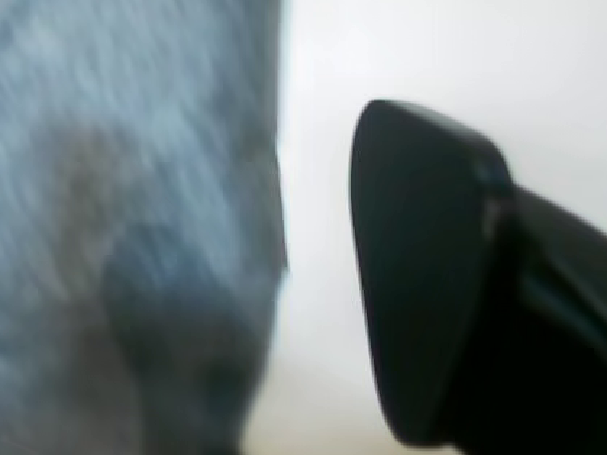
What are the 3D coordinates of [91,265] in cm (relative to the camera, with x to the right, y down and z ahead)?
(-5.6, 1.0, 20.4)

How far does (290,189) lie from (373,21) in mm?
45

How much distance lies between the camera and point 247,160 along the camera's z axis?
0.201m

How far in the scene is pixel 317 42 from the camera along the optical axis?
0.656ft

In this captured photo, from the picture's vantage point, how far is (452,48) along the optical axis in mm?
199

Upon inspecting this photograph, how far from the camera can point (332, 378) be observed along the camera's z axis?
200 millimetres

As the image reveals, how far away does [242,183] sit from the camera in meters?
0.200

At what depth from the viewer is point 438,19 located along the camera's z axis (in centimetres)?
19.9

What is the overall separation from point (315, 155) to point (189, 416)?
0.073 metres

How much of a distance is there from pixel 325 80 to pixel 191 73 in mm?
33

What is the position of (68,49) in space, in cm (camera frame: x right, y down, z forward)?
(-6.2, -4.7, 20.1)

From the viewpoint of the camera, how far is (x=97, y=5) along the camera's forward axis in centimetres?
20.0

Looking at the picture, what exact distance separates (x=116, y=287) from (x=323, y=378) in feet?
0.187

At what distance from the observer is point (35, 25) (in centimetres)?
20.2

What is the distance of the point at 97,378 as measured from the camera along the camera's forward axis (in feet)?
0.665

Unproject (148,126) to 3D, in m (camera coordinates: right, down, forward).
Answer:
(-0.040, -0.026, 0.201)
